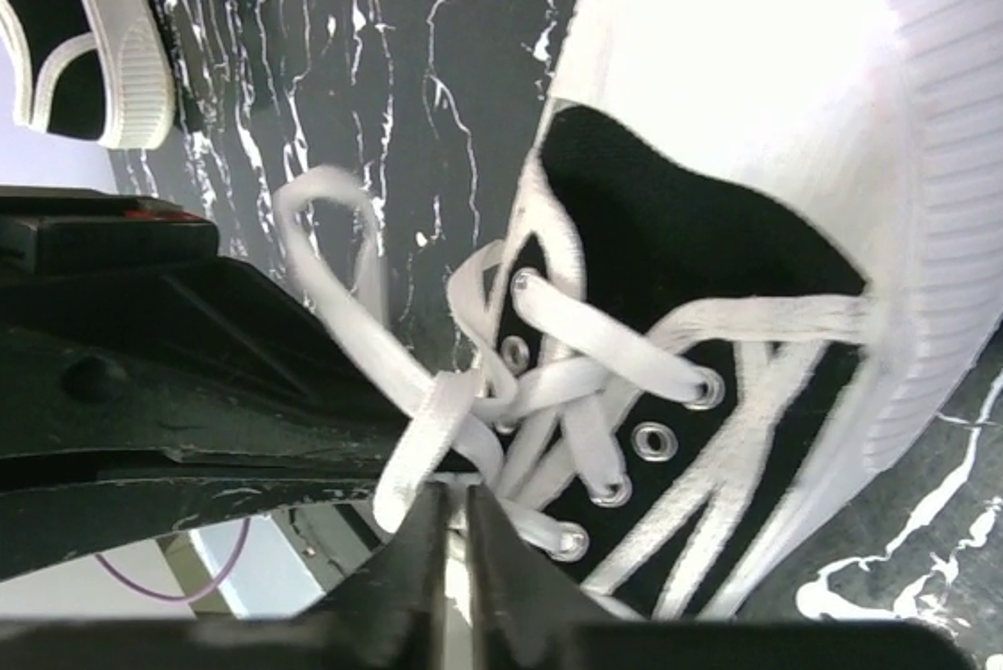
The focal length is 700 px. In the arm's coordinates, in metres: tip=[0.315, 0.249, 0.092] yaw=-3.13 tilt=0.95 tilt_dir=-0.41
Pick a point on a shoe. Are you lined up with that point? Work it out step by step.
Shoe: pixel (75, 25)
Going straight down, the gripper lands at: (457, 495)
Error right in the picture ~ -0.389 m
Error up in the picture ~ 0.083 m
Picture right, in the arm's axes = (cos(yaw), sin(yaw)) = (cos(-3.13), sin(-3.13)) = (-1.000, -0.012)
Picture up, in the arm's axes = (-sin(yaw), cos(yaw)) = (0.012, -1.000)
Move = error right * picture right + error up * picture up = -0.389 * (-1.000, -0.012) + 0.083 * (0.012, -1.000) = (0.390, -0.078) m
Goal = tip + move = (0.315, 0.249) + (0.390, -0.078) = (0.705, 0.171) m
Distance to move = sqrt(0.390**2 + (-0.078)**2) = 0.398 m
Lined up (within 0.02 m)? 0.398 >= 0.02, so no
